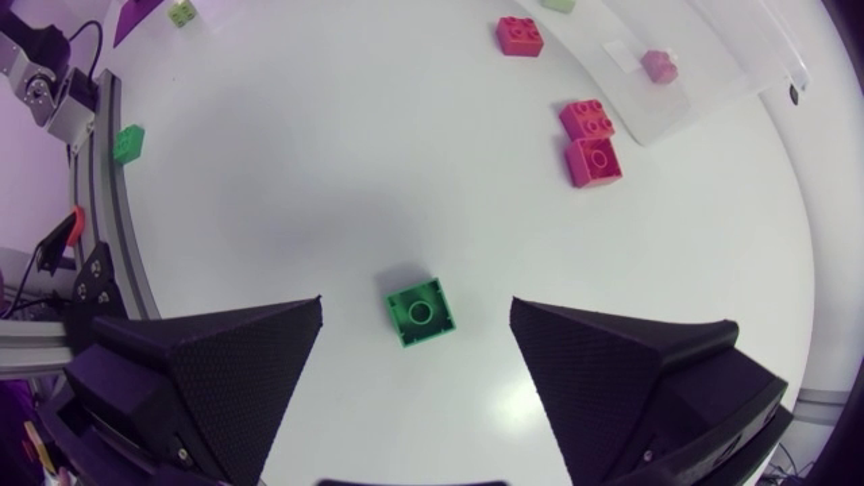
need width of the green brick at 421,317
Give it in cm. 3.2 cm
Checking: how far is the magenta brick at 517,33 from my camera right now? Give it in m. 0.208 m
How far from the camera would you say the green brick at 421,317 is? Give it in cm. 17.1 cm
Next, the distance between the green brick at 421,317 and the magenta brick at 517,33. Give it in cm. 23.0 cm
